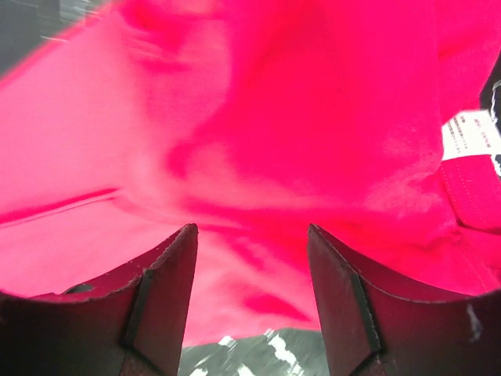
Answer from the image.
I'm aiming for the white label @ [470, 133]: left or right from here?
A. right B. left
A.

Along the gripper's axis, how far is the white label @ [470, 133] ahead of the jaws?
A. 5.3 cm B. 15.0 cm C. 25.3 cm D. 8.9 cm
A.

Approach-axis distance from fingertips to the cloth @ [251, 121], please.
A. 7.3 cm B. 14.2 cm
A.

